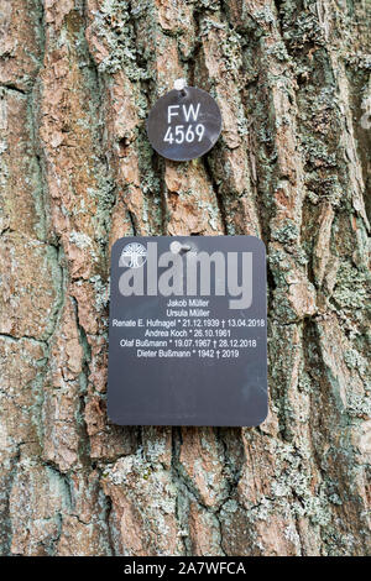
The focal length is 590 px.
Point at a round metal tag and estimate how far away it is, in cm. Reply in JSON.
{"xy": [184, 124], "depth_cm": 37.7}
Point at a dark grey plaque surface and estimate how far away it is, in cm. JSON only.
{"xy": [187, 333], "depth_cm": 36.1}
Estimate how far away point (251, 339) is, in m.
0.359
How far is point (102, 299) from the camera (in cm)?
37.4
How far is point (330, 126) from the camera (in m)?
0.395
